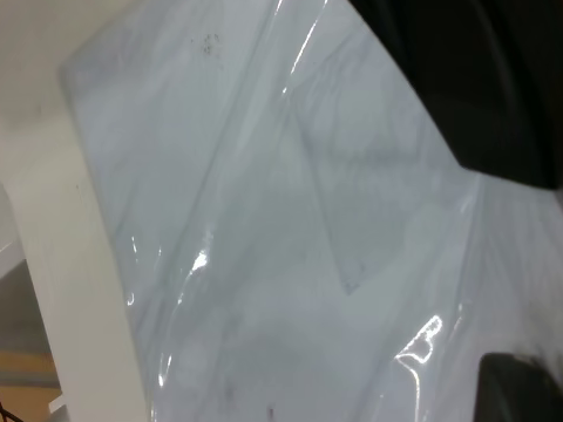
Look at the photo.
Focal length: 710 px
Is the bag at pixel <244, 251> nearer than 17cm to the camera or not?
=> no
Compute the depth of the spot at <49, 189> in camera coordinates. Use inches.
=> 13.7in
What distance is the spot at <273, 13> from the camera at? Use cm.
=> 29.5cm
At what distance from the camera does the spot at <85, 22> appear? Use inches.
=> 14.3in
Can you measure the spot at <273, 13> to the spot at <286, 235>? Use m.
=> 0.102m
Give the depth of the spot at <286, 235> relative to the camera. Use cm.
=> 24.8cm
